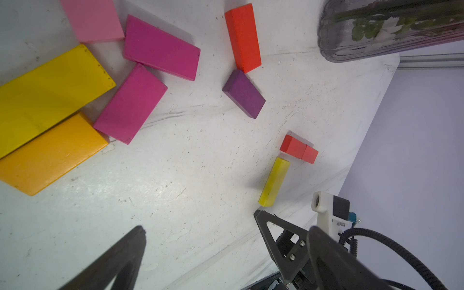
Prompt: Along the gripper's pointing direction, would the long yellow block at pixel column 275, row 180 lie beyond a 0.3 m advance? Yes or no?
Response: No.

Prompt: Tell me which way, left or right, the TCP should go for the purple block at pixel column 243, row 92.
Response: Right.

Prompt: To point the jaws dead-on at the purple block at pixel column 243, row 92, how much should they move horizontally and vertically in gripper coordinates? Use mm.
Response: Right: 19 mm; up: 50 mm.

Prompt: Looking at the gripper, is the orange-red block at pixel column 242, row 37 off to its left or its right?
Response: Right.

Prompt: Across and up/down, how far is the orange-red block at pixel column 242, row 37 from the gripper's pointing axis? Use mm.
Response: Right: 15 mm; up: 103 mm.

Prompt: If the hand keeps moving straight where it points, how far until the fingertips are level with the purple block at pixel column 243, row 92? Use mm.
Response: 140 mm.

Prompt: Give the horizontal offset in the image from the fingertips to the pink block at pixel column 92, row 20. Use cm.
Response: Left: 9.1 cm.

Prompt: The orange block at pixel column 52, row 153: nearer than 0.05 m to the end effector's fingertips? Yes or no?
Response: No.

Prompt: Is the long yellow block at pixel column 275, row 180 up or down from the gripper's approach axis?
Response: Down.

